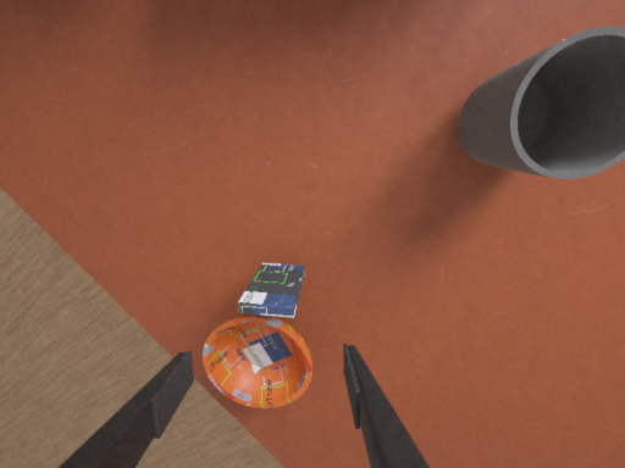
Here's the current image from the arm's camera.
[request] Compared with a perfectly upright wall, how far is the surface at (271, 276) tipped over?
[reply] 0 degrees
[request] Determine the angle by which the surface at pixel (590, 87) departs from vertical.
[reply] 2 degrees
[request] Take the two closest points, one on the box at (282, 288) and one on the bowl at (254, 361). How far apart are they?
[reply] 22mm
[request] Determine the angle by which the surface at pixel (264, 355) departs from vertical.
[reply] 90 degrees
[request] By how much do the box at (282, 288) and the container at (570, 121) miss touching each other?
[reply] 128mm
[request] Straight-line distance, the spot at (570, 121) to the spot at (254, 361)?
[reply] 262mm
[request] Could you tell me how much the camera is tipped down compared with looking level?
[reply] 72 degrees
